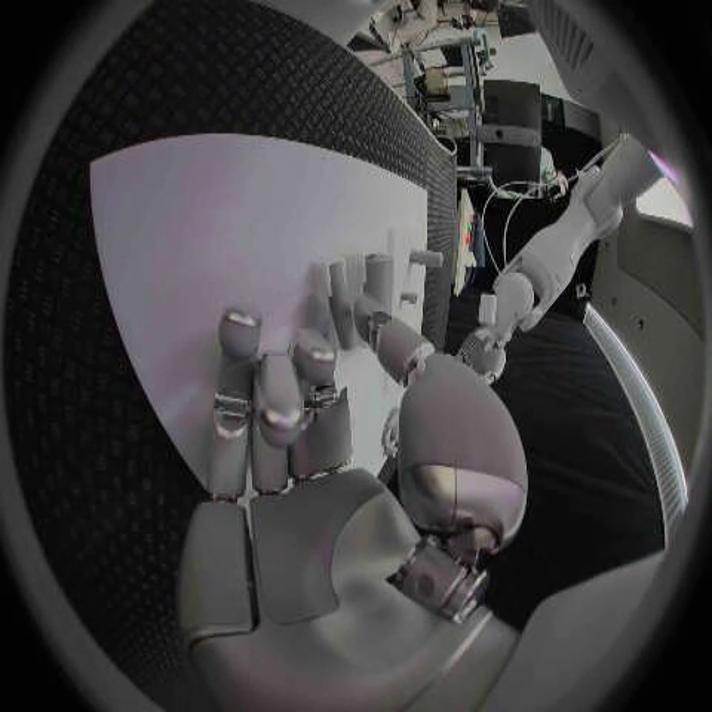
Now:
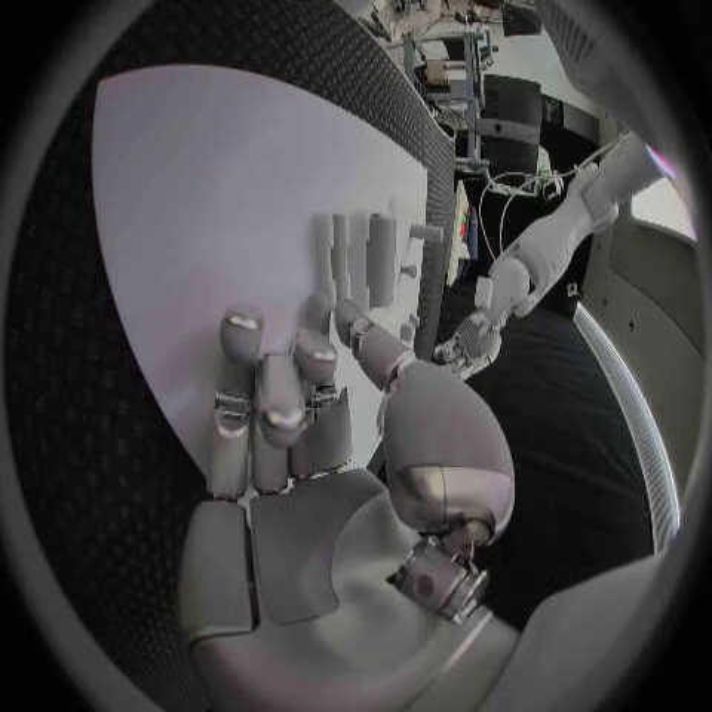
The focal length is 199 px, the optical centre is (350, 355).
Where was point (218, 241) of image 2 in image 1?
[225, 307]
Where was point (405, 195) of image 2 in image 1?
[405, 222]
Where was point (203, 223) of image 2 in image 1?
[211, 293]
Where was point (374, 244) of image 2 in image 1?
[371, 284]
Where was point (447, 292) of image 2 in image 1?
[454, 303]
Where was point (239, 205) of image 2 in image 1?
[242, 271]
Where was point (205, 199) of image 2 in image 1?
[210, 271]
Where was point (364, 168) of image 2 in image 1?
[361, 207]
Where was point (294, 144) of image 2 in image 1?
[290, 201]
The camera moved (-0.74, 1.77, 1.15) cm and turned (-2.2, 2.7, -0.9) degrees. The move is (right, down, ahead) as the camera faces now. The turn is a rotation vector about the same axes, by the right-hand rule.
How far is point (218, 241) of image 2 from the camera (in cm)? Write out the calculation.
Match in image 1: (225, 307)
Lens distortion: too large to triangulate
Estimated depth ≈ 7.3 cm
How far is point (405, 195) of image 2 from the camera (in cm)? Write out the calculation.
Match in image 1: (405, 222)
Lens distortion: too large to triangulate
Estimated depth ≈ 21.3 cm
